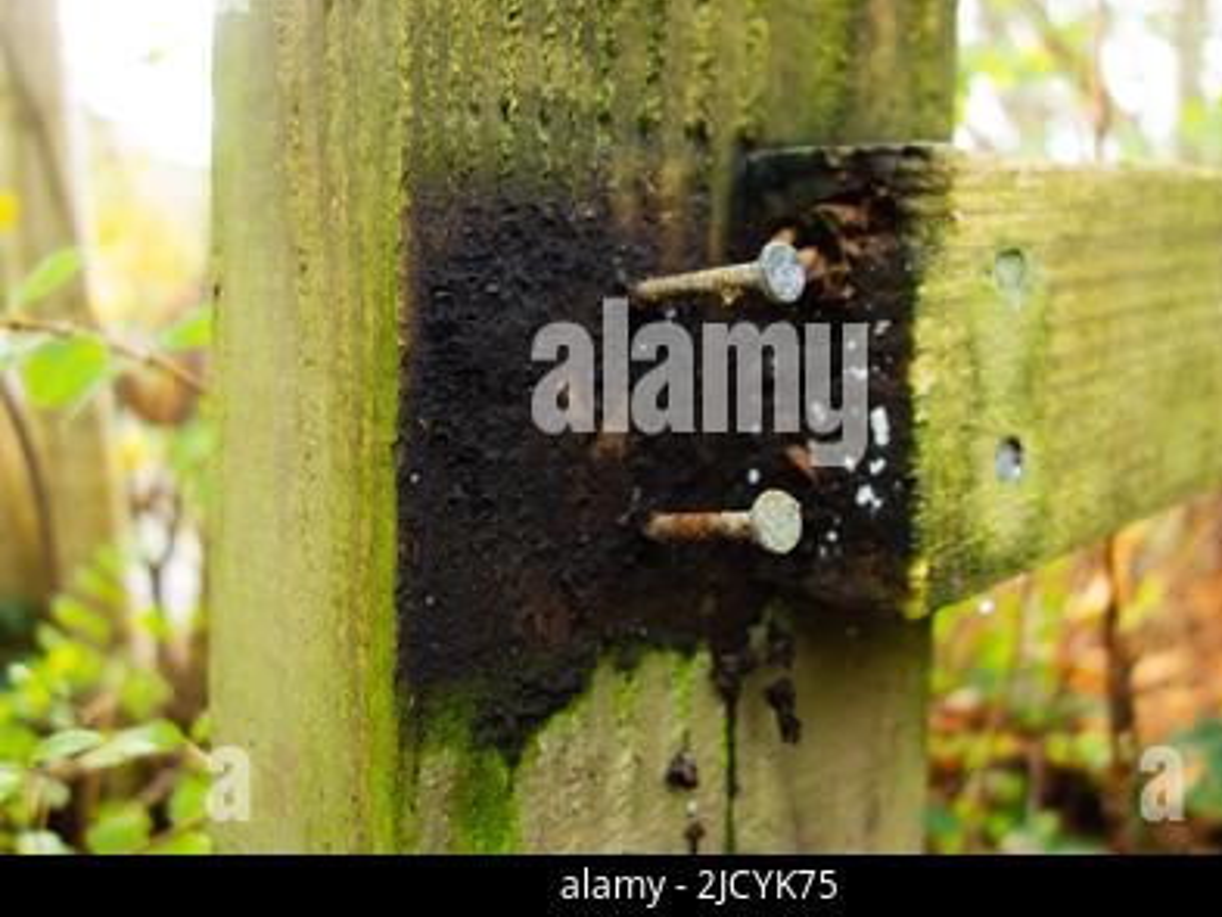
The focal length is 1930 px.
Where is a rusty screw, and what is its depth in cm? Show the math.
Location: (735, 278)
Edges: (632, 290), (803, 271)
Span in the image = sqrt((803 - 632)^2 + (290 - 271)^2) = 172 px
Real span ≈ 3.7 cm
Distance from the camera = focal length * real span / span in the image = 1930 * 3.7 / 172 = 41.5 cm
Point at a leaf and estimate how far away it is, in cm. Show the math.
Location: (135, 744)
Edges: (79, 763), (178, 732)
Span in the image = sqrt((178 - 79)^2 + (763 - 732)^2) = 104 px
Real span ≈ 3.0 cm
Distance from the camera = focal length * real span / span in the image = 1930 * 3.0 / 104 = 55.7 cm
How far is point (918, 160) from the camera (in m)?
0.435
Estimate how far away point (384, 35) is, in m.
0.391
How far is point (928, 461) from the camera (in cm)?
43.8
